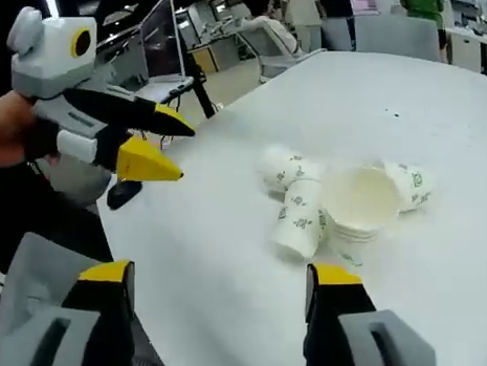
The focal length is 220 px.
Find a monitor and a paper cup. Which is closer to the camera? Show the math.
Monitor: at (158, 29), depth ≈ 56.4 cm
Paper cup: at (282, 166), depth ≈ 30.0 cm
Compare the depths: 30.0 < 56.4
Answer: paper cup
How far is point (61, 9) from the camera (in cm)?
233.9
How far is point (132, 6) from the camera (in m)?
3.997
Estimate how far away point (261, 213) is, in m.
0.322
